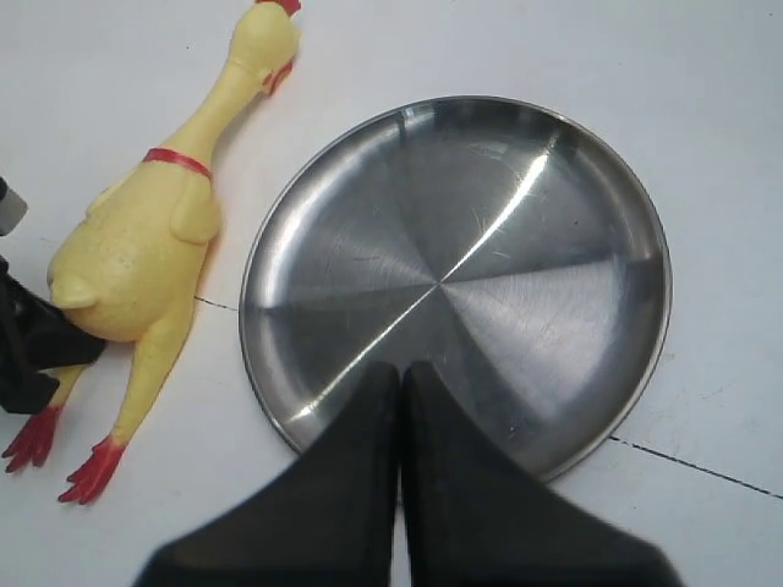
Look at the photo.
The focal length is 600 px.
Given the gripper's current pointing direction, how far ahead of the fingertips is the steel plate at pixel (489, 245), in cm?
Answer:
Approximately 27.0 centimetres.
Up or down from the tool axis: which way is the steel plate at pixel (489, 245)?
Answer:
Down.
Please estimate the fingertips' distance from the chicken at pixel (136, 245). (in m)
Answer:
Approximately 0.309 metres.
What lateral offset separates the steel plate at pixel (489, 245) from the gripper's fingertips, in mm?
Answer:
Right 66 millimetres.
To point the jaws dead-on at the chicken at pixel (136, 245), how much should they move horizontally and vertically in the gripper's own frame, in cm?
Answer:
Left 15.8 centimetres; down 4.4 centimetres.
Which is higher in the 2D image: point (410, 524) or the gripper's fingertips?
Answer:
The gripper's fingertips.
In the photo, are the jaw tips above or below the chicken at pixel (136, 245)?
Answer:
Below.
